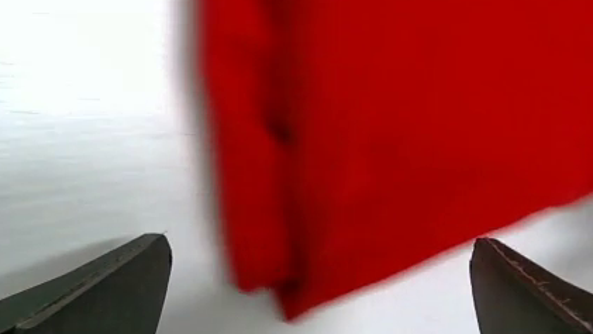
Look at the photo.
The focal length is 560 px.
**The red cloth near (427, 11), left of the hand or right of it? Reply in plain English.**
Measured against the claw, the red cloth lies right.

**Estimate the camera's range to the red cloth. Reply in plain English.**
By my estimate, the red cloth is 21.6 cm from the camera.

